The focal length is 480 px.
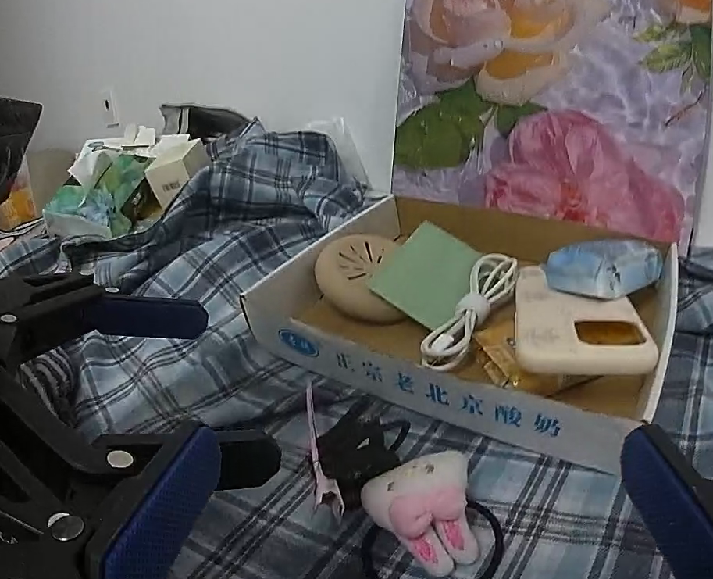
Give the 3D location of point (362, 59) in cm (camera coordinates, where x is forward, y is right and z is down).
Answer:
(51.5, 0.1, -26.7)

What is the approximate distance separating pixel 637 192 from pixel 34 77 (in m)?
1.77

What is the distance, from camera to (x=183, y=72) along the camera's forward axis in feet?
2.40

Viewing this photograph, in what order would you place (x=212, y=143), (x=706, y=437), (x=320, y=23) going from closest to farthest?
1. (x=706, y=437)
2. (x=320, y=23)
3. (x=212, y=143)

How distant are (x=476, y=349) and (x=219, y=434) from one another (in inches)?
6.99

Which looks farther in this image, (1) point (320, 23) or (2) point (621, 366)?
(1) point (320, 23)

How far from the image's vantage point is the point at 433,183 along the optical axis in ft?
1.48

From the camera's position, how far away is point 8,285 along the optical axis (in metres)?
0.17

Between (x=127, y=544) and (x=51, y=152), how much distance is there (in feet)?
5.02

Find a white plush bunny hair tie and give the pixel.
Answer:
(428, 497)

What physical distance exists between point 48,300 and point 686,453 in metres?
0.30

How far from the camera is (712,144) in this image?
0.32 metres

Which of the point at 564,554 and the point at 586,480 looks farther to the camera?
the point at 586,480

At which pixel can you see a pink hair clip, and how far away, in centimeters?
[325, 482], 18.6 centimeters

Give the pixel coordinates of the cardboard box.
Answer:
(441, 384)

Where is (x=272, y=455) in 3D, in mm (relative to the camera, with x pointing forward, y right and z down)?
(133, -25, 48)

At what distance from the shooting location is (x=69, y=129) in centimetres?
118.5

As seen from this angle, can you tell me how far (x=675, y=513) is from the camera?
0.234 ft

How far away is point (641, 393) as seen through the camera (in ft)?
0.69

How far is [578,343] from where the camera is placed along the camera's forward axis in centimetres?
20.7
